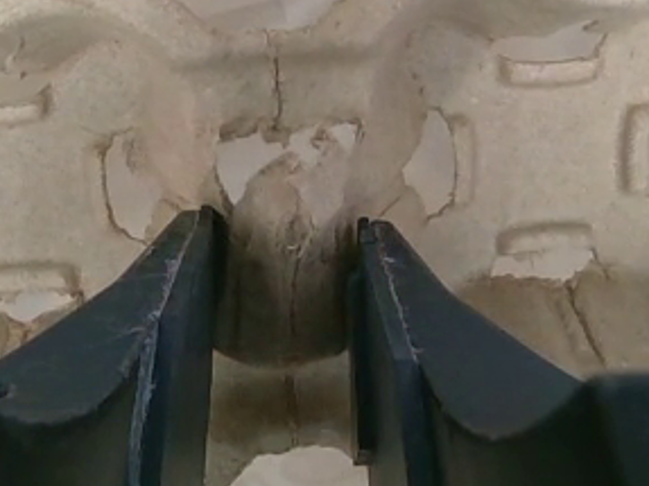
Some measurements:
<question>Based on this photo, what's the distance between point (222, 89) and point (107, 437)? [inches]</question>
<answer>Around 3in.</answer>
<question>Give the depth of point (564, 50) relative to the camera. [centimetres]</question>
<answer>Around 16cm.</answer>
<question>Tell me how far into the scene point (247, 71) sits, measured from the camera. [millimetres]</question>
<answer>Around 127mm.</answer>
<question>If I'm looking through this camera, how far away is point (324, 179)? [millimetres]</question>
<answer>Around 129mm.</answer>
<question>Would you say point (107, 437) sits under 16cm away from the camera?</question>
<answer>Yep.</answer>
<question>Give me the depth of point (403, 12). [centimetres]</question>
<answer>Around 13cm.</answer>
